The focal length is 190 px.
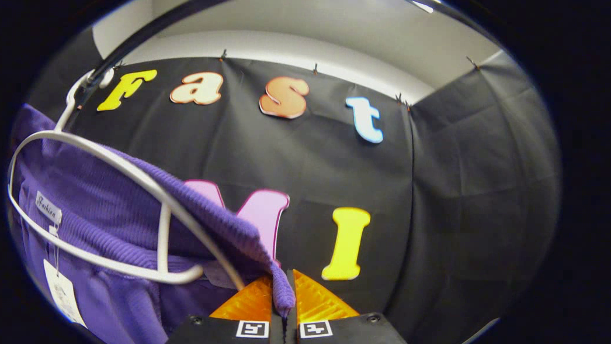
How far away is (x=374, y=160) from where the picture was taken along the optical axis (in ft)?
2.478

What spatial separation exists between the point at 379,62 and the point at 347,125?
1.480 meters

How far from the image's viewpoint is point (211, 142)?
0.574 meters

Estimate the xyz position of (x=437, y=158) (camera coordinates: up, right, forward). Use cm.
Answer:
(8.8, 63.7, 73.1)

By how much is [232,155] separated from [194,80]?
468 mm

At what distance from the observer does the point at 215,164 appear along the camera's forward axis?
0.555m

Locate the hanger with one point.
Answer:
[101, 205]

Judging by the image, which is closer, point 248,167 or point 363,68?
point 248,167

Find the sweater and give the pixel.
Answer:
(101, 229)

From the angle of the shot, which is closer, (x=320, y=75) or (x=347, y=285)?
(x=347, y=285)

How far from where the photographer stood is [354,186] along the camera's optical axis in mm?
680

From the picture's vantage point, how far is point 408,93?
1.448 m

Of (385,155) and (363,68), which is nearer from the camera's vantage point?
(385,155)

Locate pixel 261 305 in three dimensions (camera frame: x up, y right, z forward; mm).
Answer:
(-86, -23, 78)

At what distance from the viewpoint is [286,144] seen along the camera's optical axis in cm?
65.7

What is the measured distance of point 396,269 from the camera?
0.626m

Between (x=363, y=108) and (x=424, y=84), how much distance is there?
1.817 meters

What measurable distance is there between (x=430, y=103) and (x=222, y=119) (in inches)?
42.67

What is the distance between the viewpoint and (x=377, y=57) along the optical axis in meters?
1.550
